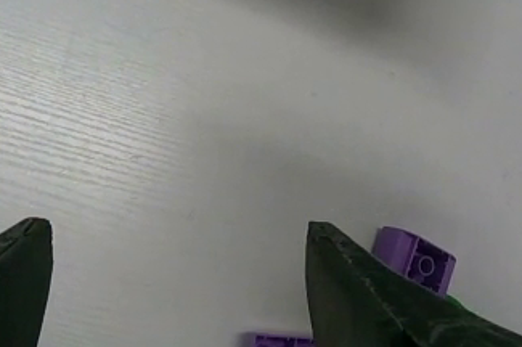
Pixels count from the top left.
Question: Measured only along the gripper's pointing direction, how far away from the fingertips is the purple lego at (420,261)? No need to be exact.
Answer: Looking down the gripper's axis, the fingertips are behind the purple lego at (420,261) by 0.14 meters.

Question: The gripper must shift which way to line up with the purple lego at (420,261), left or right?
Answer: To line up with the purple lego at (420,261), the gripper must shift right.

